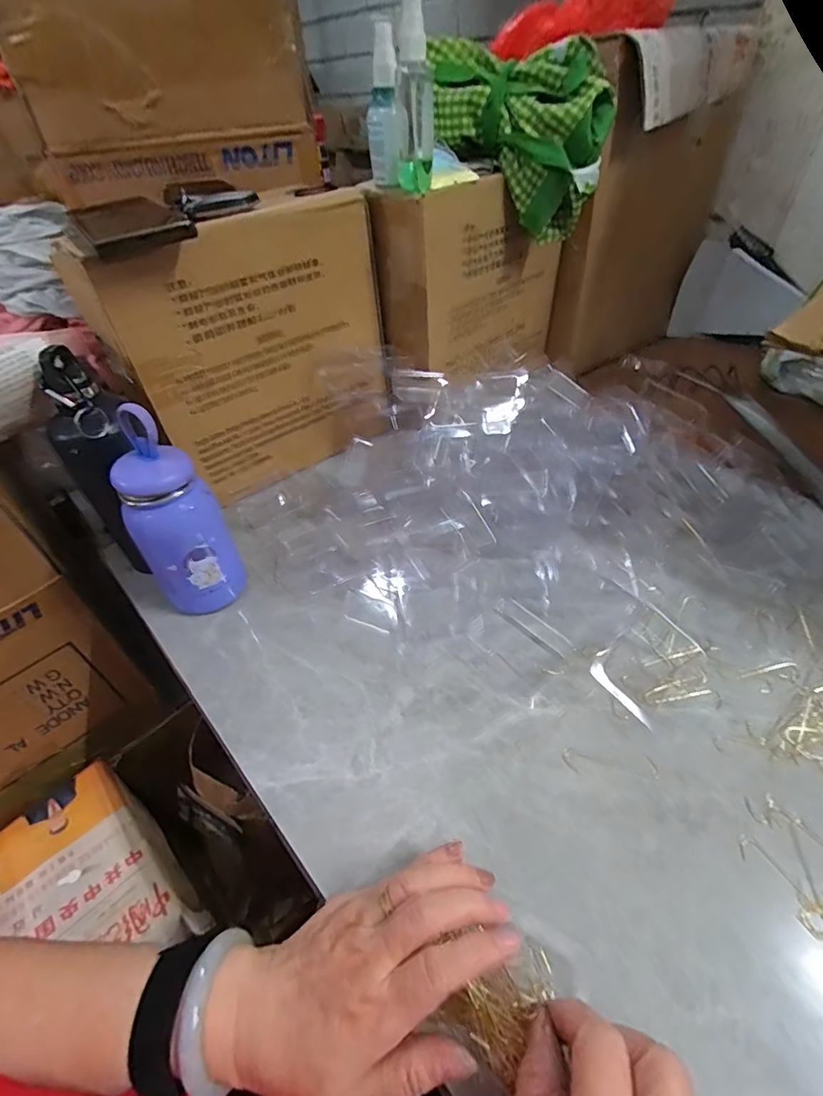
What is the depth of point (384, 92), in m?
0.442
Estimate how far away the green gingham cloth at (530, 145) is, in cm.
52.8
